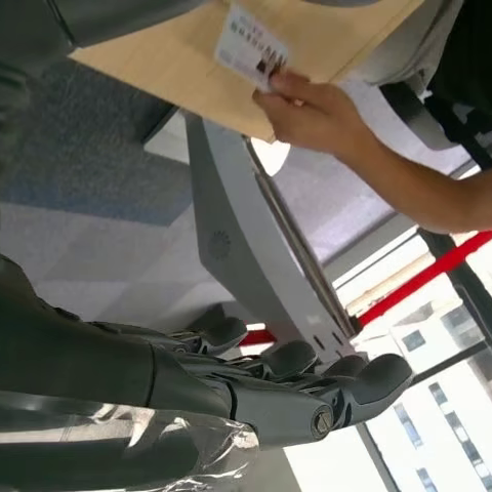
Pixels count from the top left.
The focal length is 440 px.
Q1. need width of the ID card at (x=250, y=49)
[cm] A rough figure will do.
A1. roughly 6 centimeters

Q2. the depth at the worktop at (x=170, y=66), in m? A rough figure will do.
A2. Around 0.44 meters.

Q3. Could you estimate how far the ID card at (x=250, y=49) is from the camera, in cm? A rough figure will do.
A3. Its depth is about 47 centimeters.

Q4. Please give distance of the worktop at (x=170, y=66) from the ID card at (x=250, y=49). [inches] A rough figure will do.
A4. ~3 inches

